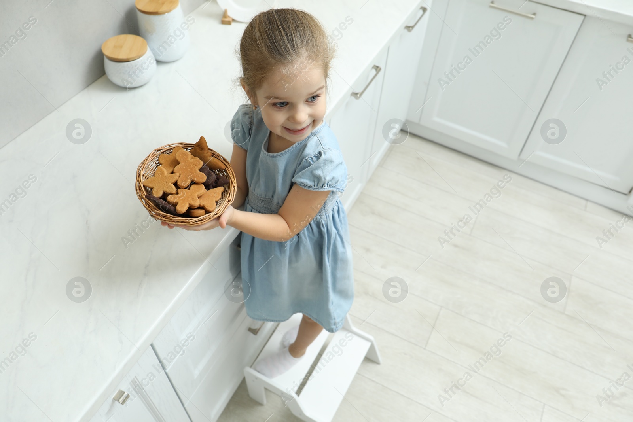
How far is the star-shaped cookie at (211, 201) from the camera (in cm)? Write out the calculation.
Edge pixels: (221, 187), (208, 212)
Real span ≈ 4.7 cm
Apparent span = √((221 − 208)² + (212 − 187)²) = 28 px
Focal length ≈ 470 px
Depth = focal length × real span / apparent span = 470 × 4.7 / 28 = 78.9 cm
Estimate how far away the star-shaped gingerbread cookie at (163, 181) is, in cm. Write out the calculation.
Edge pixels: (177, 173), (155, 196)
Real span ≈ 5.3 cm
Apparent span = √((177 − 155)² + (196 − 173)²) = 32 px
Depth = focal length × real span / apparent span = 470 × 5.3 / 32 = 77.8 cm
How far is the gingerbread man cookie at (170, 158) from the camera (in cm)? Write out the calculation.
Edge pixels: (163, 167), (183, 148)
Real span ≈ 4.7 cm
Apparent span = √((183 − 163)² + (167 − 148)²) = 28 px
Depth = focal length × real span / apparent span = 470 × 4.7 / 28 = 78.9 cm
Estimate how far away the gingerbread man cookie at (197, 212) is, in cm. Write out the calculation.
Edge pixels: (187, 213), (205, 211)
Real span ≈ 2.9 cm
Apparent span = √((205 − 187)² + (213 − 211)²) = 18 px
Depth = focal length × real span / apparent span = 470 × 2.9 / 18 = 75.7 cm
